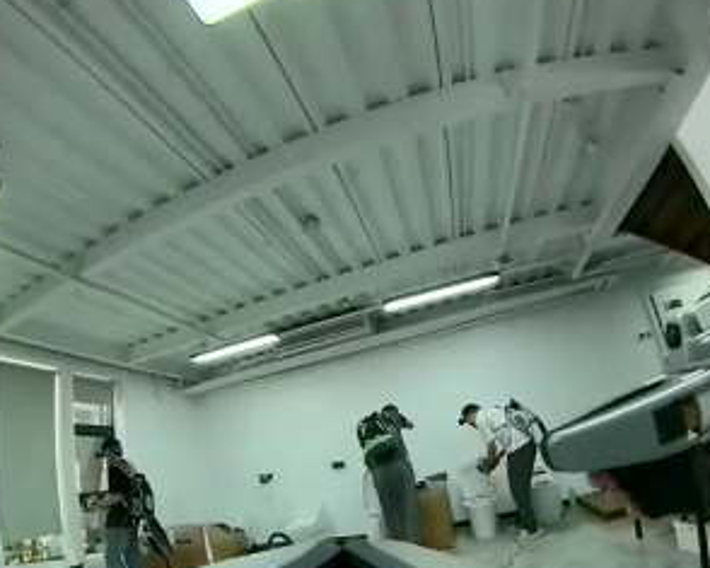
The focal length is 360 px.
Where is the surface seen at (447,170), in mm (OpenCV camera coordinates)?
(662, -825, 2634)

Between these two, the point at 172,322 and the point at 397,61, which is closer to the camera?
the point at 397,61

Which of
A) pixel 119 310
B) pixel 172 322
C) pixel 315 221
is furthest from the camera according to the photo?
pixel 172 322

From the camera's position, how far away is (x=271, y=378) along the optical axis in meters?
5.017

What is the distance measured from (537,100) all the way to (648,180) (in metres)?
1.671

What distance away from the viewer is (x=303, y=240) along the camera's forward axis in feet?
10.039

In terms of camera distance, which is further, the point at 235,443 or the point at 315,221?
the point at 235,443

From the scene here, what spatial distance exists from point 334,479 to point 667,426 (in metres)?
4.816

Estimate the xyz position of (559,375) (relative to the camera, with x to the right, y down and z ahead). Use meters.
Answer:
(2.593, 1.059, 4.208)

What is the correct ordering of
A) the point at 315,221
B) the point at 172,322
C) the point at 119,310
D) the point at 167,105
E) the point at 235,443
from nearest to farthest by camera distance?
the point at 167,105 → the point at 315,221 → the point at 119,310 → the point at 172,322 → the point at 235,443

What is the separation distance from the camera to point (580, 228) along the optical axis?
126.99 inches

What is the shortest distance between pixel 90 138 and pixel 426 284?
3471 millimetres

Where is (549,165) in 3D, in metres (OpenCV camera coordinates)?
(1.491, -0.959, 2.715)

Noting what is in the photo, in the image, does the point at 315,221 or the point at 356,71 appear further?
the point at 315,221

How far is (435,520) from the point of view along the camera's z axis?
3.376 metres

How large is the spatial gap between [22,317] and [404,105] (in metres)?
3.423

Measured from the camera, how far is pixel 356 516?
13.212ft

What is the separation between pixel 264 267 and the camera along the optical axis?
328.7 cm

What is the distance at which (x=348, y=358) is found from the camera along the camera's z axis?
4.868m

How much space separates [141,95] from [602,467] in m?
2.103

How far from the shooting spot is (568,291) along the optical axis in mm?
4229

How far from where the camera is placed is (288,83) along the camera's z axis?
1.784m

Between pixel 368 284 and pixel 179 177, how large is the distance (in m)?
1.992
